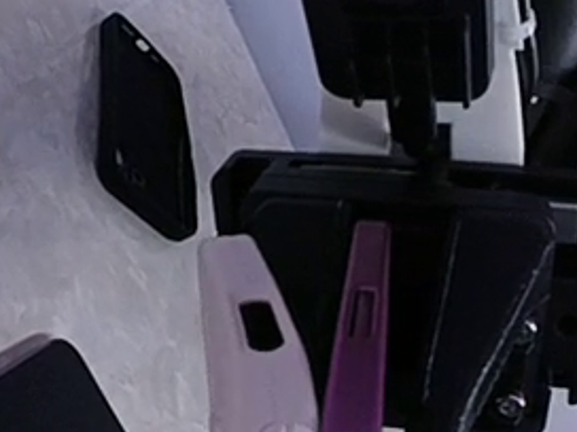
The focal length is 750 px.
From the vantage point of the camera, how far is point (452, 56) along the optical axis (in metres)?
0.135

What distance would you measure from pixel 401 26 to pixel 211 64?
50.8 centimetres

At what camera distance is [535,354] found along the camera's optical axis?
0.171 meters

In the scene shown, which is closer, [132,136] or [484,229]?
[484,229]

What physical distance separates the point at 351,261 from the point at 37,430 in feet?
0.504

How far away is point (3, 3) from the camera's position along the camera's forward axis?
0.356m

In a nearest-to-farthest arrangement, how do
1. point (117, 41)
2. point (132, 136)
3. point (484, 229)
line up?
point (484, 229)
point (132, 136)
point (117, 41)

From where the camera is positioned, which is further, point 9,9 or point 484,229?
point 9,9

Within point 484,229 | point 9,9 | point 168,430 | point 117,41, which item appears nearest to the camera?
point 484,229

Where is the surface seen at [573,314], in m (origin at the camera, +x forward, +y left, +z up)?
(0.168, -0.067, -0.023)

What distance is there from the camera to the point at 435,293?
0.138 meters

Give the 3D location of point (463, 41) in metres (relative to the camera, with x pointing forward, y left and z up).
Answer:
(0.133, -0.032, 0.032)

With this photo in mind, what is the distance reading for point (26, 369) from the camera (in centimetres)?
24.8

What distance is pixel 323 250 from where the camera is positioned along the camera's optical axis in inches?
5.95

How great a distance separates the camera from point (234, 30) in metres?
0.744

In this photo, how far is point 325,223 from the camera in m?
0.156

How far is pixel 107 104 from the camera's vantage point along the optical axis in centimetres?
40.5

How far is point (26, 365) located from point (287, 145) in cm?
50.3

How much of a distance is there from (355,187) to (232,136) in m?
0.436

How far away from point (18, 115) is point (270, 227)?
0.705 feet

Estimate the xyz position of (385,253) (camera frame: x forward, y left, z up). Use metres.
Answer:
(0.140, -0.018, -0.007)
